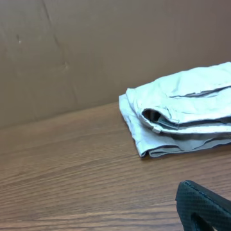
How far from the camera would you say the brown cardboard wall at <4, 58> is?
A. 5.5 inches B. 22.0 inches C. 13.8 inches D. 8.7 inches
B.
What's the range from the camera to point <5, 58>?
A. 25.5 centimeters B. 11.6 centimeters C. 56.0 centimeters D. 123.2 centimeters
C.
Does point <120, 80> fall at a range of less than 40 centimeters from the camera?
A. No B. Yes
A.
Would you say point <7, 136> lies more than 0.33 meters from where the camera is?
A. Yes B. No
A.
